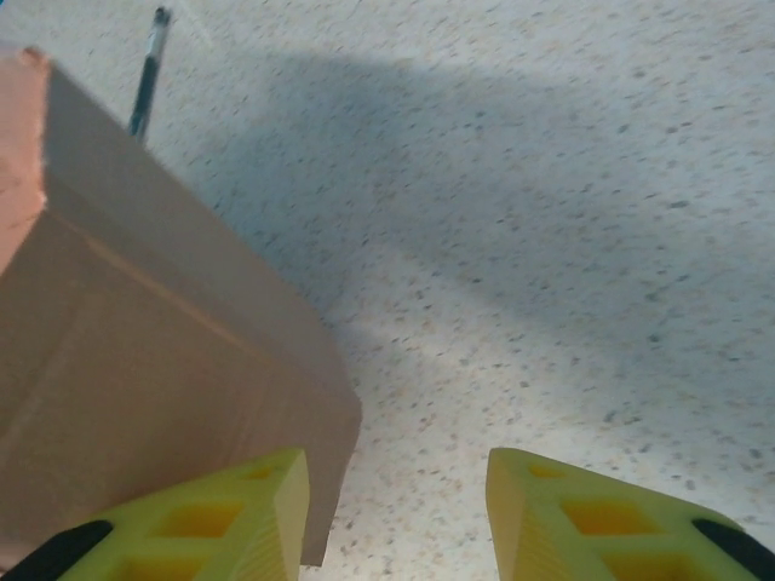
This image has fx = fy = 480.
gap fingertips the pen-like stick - 0.369 m
